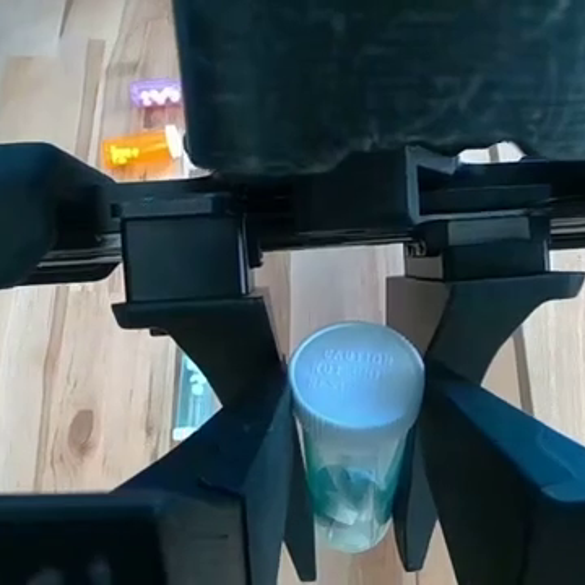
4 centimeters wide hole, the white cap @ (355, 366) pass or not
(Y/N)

Y

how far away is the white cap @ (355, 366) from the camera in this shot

About 0.098 meters

